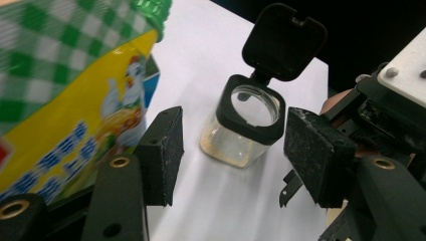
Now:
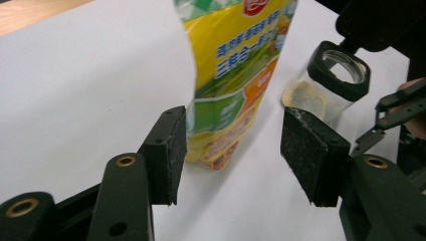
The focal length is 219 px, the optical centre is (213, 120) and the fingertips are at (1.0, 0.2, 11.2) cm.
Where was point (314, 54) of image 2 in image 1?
[222, 97]
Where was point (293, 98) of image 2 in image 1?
[212, 144]
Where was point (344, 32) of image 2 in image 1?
[252, 63]
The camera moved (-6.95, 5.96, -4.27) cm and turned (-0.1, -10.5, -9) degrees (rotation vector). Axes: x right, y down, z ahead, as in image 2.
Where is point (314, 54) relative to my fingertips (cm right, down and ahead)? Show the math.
Match in image 1: (222, 97)
Lens distortion: small
With the camera's turn undone = (222, 97) rotated by (0.1, 10.5, 9) degrees = (266, 101)
Shift in x = 266 - 314 = -48 px
Pixels from centre = 266 - 213 = 53 px
Depth = (focal length * move right - pixels from centre * move ahead) / shift = (219 * (-6.95) - 53 * (-4.27)) / (-48) = (-1522.05 - (-226.31)) / (-48) = -1295.74 / (-48) = 27.0 cm
Right of the camera ≈ 12.6 cm
Down from the camera ≈ -8.2 cm
Offset = (right, down, depth) - fingertips = (12.6, -8.2, 27.0) - (1.0, 0.2, 11.2) = (11.6, -8.4, 15.8) cm
Would the fingertips close on that exact spot? no
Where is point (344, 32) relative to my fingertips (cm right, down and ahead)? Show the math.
Match in image 1: (252, 63)
Lens distortion: small
With the camera's turn undone = (252, 63) rotated by (0.1, 10.5, 9) degrees = (304, 70)
Shift in x = 304 - 344 = -40 px
Pixels from centre = 304 - 213 = 91 px
Depth = (focal length * move right - pixels from centre * move ahead) / shift = (219 * (-6.95) - 91 * (-4.27)) / (-40) = (-1522.05 - (-388.57)) / (-40) = -1133.48 / (-40) = 28.3 cm
Right of the camera ≈ 17.2 cm
Down from the camera ≈ -11.5 cm
Offset = (right, down, depth) - fingertips = (17.2, -11.5, 28.3) - (1.0, 0.2, 11.2) = (16.2, -11.7, 17.1) cm
Would the fingertips close on that exact spot? no
